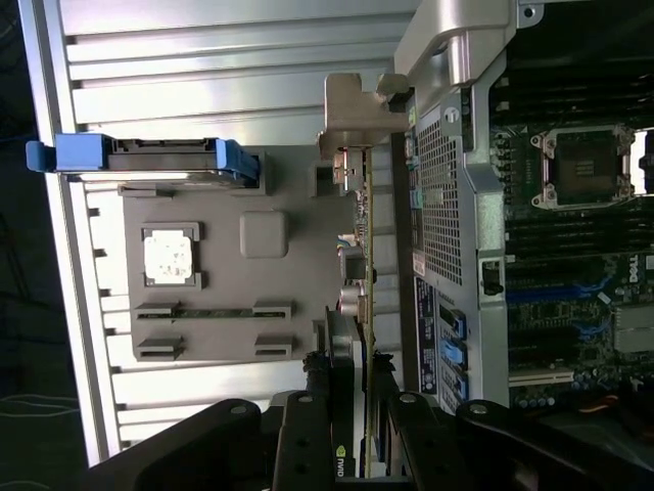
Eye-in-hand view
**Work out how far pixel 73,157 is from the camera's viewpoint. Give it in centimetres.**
22.5

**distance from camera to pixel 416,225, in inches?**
14.2

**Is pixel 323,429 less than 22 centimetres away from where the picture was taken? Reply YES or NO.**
YES.

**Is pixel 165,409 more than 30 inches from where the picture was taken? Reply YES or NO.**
NO.

